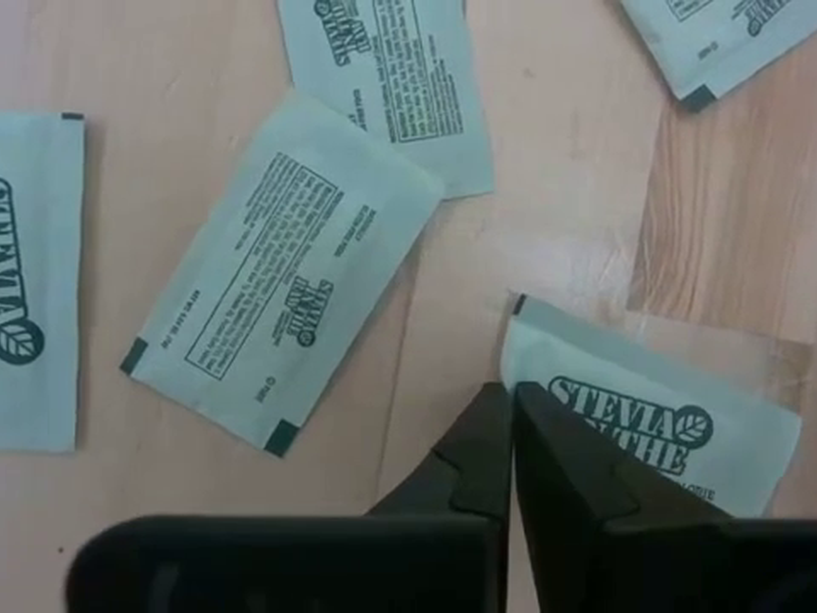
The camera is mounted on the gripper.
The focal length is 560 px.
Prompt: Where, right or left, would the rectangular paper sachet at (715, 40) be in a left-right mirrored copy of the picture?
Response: left

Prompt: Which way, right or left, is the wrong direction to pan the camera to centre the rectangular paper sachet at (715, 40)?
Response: left

